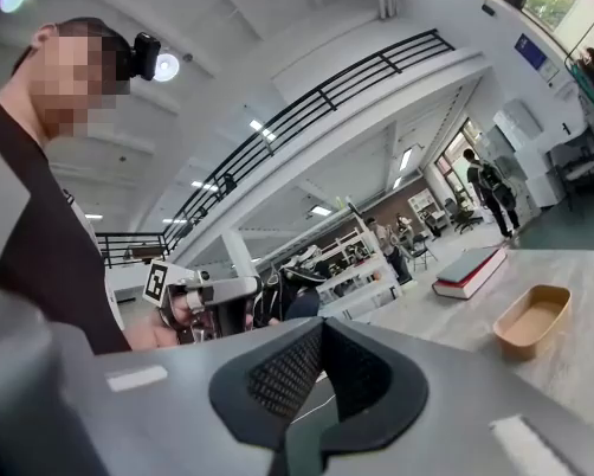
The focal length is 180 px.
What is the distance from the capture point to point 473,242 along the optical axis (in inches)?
112.08

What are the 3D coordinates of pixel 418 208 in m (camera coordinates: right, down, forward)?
(4.017, -0.960, 5.096)

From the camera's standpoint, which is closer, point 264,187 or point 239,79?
point 264,187

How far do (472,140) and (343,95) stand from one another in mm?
3452

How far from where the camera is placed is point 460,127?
9.315 feet

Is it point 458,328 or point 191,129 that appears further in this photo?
point 191,129

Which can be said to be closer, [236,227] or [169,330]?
[169,330]

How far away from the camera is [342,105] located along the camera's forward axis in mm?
2344

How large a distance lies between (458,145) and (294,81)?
4.513 metres

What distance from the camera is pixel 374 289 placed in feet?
8.436

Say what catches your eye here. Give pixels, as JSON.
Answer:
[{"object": "tray", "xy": [531, 320]}]

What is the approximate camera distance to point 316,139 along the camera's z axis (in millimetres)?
2360

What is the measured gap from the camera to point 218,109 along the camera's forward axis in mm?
3914

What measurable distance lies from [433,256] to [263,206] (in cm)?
398.1

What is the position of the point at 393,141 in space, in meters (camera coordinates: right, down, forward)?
(1.796, -1.857, 2.842)

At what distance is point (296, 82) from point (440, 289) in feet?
13.500

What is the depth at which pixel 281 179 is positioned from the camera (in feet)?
8.740

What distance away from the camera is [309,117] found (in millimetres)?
2739
